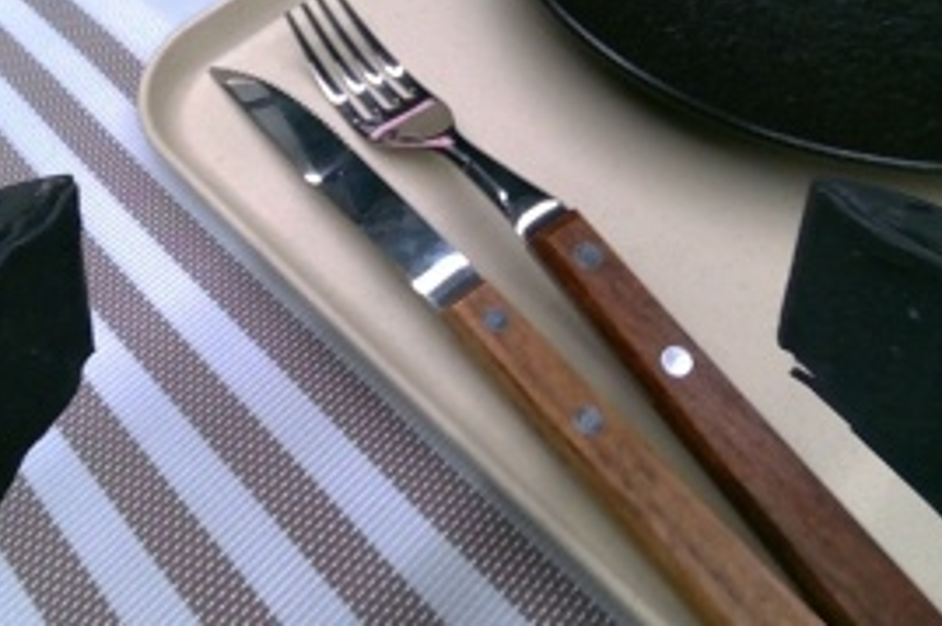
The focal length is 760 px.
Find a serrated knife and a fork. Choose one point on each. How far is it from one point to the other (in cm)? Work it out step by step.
Serrated knife: at (733, 592), depth ≈ 13.0 cm
Fork: at (859, 589), depth ≈ 12.9 cm
Offset across the image ≈ 2.1 cm
Depth offset = 13.0 − 12.9 = 0.1 cm
Total distance = √(offset across the image² + depth offset²) = √(2.1² + 0.1²) = 2.1 cm
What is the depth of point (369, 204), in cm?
18.7
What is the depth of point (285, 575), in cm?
15.0
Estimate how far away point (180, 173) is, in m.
0.193
